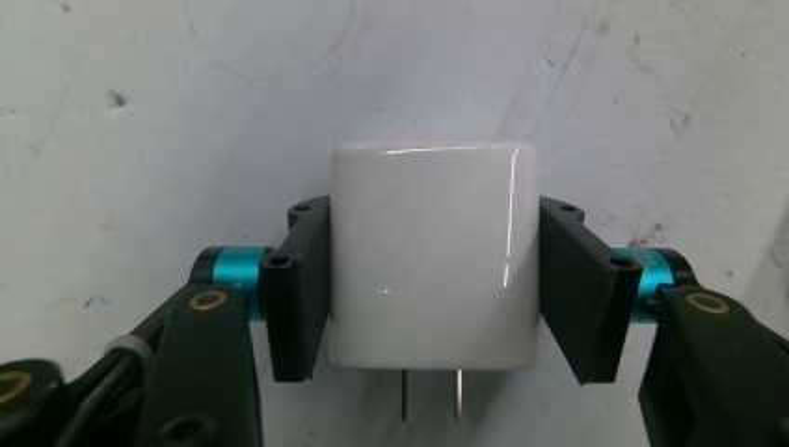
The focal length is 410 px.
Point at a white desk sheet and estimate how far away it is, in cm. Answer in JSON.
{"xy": [138, 112], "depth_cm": 11.5}
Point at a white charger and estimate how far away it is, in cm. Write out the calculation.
Location: (434, 254)
Endpoints: (433, 367), (436, 144)
Apparent size = √((436 - 433)² + (367 - 144)²) = 223 px
Physical size ≈ 4.5 cm
Distance from the camera = focal length × physical size / apparent size = 410 × 4.5 / 223 = 8.3 cm
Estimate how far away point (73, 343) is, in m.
0.112
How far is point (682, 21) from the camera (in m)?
0.113
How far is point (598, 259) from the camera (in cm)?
6.7
